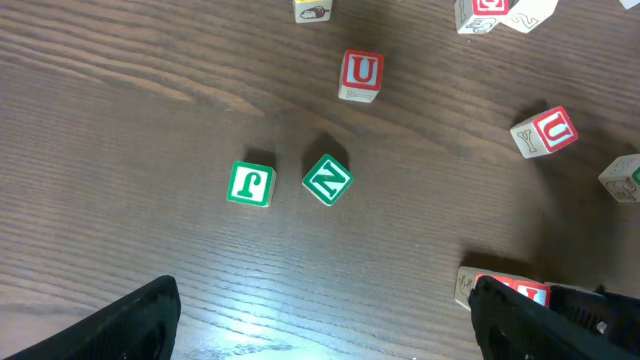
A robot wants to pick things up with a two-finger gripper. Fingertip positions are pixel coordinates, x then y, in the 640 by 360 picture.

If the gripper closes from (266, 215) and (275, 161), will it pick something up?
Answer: Yes

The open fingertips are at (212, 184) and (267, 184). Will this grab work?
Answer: No

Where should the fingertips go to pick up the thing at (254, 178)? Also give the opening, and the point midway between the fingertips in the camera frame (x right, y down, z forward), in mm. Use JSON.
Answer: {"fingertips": [[223, 179], [287, 191]], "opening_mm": 52, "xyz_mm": [-54, 4, 263]}

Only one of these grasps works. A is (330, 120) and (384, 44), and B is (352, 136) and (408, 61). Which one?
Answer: A

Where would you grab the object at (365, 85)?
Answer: [[327, 77], [388, 86]]

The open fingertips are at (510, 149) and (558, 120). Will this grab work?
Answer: Yes

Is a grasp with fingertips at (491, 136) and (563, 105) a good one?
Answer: Yes

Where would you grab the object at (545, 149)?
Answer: [[495, 148], [569, 114]]

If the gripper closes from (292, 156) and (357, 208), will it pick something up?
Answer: Yes

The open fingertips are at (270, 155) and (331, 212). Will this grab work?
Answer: No

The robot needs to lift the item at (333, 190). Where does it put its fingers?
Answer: [[301, 161], [349, 202]]

